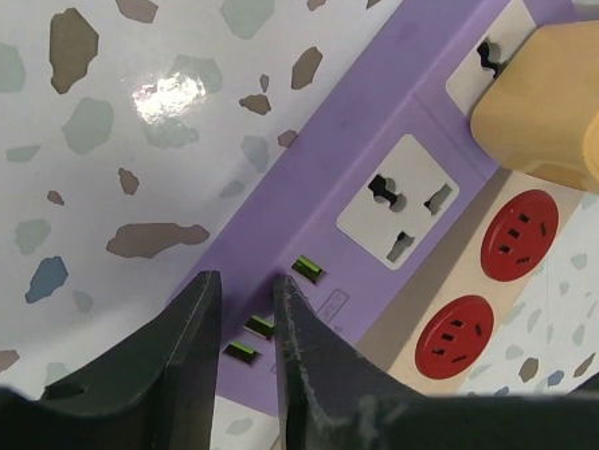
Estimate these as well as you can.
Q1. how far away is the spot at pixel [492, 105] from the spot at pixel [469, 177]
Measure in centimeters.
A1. 2.7

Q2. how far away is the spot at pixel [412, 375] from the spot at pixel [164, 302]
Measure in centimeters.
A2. 9.7

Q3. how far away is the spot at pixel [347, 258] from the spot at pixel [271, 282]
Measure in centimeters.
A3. 2.4

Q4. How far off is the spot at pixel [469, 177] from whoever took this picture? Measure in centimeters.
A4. 16.6

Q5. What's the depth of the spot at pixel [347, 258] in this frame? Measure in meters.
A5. 0.157

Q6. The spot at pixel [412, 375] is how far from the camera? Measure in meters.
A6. 0.202

